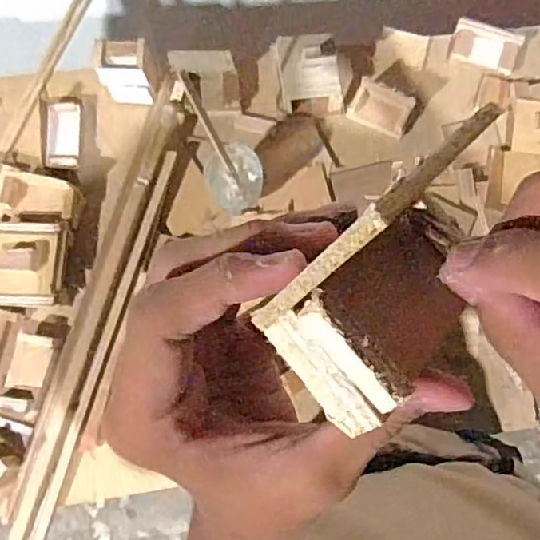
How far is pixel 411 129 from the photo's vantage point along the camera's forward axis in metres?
0.75

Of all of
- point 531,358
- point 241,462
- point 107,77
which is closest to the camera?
point 531,358

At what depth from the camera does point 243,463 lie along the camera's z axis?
20.1cm

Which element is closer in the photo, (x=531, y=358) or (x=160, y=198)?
(x=531, y=358)

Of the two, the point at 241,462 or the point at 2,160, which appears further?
the point at 2,160

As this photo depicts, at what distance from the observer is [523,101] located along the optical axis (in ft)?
2.42

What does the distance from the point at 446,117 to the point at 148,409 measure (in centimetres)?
68.7

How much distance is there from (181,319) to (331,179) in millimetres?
594

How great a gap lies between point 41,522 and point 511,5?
122.6cm

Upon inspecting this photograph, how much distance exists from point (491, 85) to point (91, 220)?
0.54 meters

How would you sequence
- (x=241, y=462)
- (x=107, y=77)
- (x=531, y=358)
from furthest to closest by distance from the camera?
(x=107, y=77) > (x=241, y=462) > (x=531, y=358)

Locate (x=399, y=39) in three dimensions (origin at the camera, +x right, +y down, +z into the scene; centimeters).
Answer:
(17.2, -30.2, 77.3)

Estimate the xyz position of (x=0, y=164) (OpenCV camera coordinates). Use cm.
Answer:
(-31.8, -12.6, 76.3)

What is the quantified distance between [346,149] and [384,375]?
0.65 meters

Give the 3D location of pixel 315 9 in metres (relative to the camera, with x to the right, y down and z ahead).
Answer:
(0.100, -0.531, 1.228)

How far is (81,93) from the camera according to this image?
78.8 centimetres

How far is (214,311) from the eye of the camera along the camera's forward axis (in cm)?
17.6

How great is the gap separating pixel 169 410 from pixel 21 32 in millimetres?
1289

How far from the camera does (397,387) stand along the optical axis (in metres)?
0.15

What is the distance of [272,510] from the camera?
0.21 metres

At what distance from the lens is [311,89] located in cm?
72.0

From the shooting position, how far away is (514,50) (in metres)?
0.74
